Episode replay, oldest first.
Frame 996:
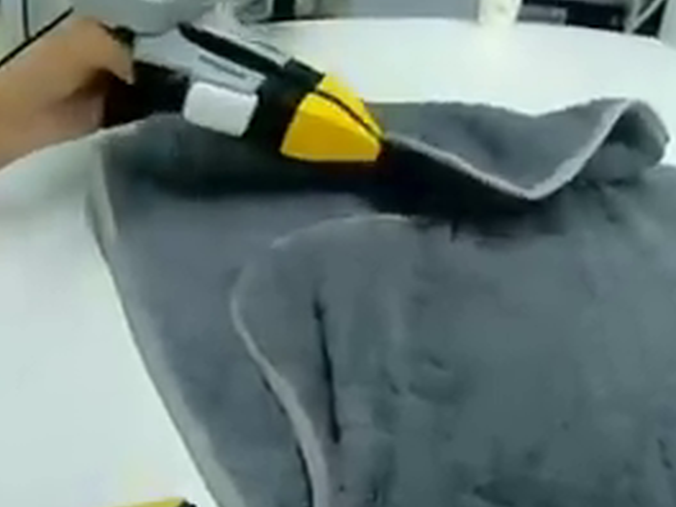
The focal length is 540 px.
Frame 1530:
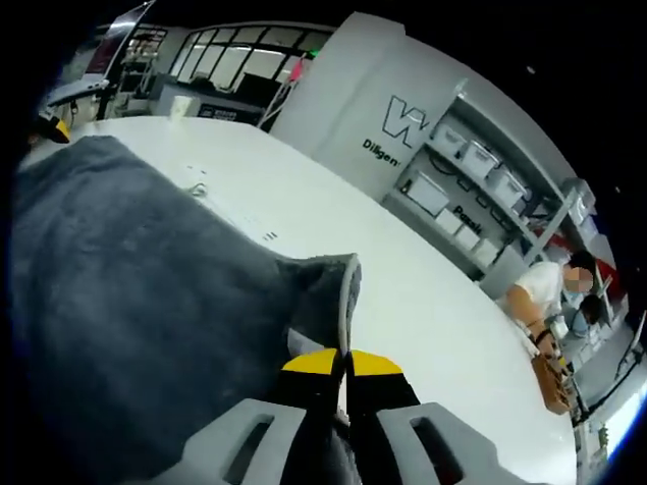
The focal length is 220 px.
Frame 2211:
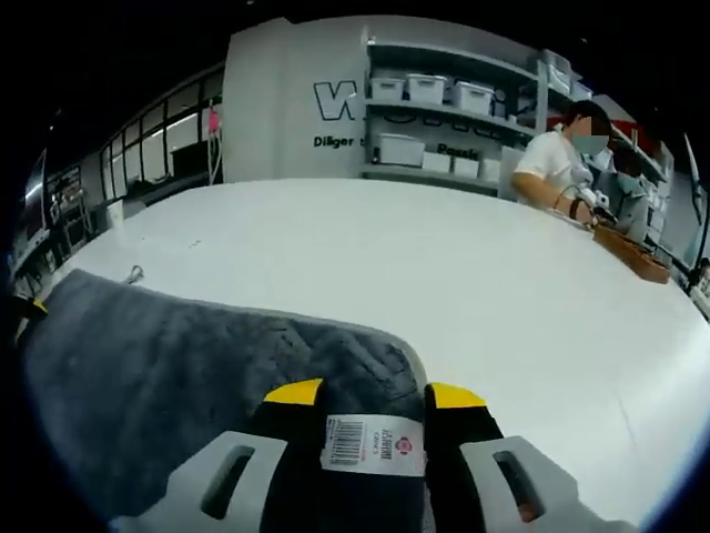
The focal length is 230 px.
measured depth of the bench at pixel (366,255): 26.7 centimeters
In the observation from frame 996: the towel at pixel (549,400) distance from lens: 16.6 centimeters
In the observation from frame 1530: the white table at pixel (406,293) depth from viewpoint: 36.5 centimeters
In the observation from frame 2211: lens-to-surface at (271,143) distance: 210.3 centimeters
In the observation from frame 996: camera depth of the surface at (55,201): 30.0 centimeters
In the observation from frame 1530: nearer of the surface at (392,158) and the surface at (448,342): the surface at (448,342)
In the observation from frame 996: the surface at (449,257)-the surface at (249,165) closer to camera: the surface at (449,257)
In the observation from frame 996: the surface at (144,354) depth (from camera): 20.1 centimeters
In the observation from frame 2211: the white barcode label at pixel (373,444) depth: 9.0 centimeters
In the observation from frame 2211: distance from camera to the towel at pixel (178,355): 11.9 centimeters
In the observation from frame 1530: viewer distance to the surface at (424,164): 211.1 centimeters
